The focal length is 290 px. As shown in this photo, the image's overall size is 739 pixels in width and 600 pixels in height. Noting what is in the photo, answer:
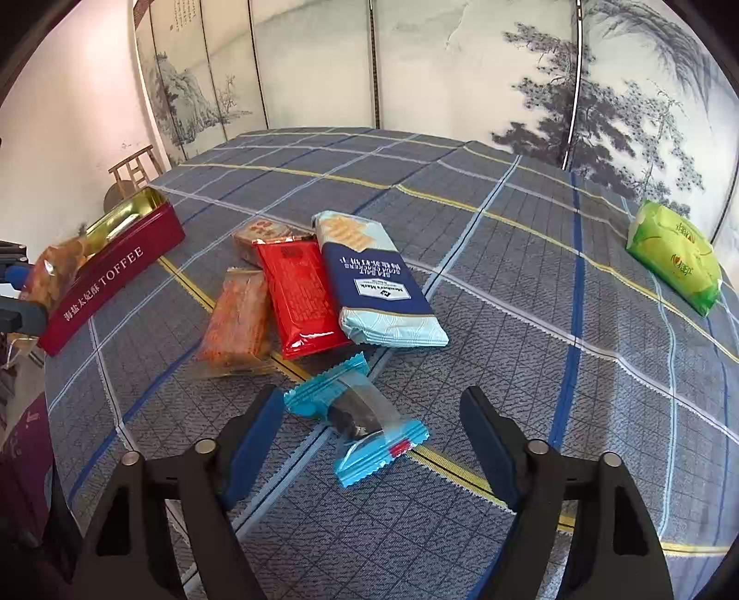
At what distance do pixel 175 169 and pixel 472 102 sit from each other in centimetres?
74.7

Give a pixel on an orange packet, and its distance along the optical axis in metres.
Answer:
(237, 319), 0.153 metres

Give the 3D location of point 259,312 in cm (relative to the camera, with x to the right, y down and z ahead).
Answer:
(-6.4, 0.0, 15.5)

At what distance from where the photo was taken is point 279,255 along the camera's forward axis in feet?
0.583

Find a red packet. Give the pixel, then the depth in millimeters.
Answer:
(298, 294), 153 millimeters

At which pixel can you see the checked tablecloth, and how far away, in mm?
[507,231], 230 mm

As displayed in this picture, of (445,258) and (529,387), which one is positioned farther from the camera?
(445,258)

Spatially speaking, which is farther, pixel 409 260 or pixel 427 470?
pixel 409 260

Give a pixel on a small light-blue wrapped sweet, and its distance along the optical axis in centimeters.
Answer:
(359,424), 10.5 centimeters

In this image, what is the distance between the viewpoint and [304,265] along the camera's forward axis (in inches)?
6.90

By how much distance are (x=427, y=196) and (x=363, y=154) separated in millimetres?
186

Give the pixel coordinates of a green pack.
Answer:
(674,255)

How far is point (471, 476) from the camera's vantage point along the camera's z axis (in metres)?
0.106

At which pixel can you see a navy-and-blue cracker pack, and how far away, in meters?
(373, 282), 0.154 meters

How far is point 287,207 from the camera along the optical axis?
28.1cm

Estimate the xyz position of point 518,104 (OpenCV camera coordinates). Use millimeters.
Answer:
(318, -448, 426)

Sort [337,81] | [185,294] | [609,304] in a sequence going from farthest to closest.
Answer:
[337,81] > [185,294] > [609,304]

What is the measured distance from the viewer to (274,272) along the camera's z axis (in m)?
0.163

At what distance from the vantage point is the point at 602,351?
13.8cm

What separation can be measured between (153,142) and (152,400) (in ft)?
8.617

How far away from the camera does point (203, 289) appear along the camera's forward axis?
202 mm

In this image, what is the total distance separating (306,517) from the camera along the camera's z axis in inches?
3.87

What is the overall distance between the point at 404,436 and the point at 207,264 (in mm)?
220
